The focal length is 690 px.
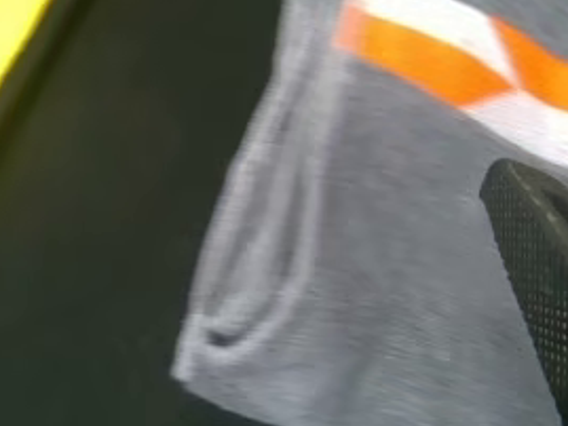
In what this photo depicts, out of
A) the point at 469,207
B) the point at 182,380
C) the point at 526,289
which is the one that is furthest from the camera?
the point at 182,380

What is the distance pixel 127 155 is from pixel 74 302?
5.8 centimetres

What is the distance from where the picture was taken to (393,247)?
208mm

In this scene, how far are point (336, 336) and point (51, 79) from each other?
0.460 ft

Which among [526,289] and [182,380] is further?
[182,380]

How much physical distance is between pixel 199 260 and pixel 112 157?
5.0cm

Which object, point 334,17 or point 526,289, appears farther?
point 334,17

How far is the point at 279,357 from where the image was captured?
0.223 metres

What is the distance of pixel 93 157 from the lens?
0.248m

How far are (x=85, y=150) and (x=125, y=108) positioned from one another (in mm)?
22

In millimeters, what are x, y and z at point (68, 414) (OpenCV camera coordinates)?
(-78, 73, 240)

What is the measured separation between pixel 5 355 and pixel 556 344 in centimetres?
19.7

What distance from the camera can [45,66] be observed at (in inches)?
9.80

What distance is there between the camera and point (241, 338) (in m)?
0.223

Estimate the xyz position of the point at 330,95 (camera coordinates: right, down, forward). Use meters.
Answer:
(0.013, -0.035, 0.209)

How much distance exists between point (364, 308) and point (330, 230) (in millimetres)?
26

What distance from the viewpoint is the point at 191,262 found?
0.806 feet

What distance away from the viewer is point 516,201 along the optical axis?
0.122 meters

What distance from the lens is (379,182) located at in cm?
20.9

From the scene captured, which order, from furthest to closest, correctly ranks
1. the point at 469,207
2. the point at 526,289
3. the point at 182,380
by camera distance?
the point at 182,380, the point at 469,207, the point at 526,289

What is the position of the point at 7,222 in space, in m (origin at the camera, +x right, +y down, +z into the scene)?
(-0.104, 0.004, 0.245)

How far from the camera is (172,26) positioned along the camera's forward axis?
0.829 feet

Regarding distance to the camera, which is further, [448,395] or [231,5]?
[231,5]
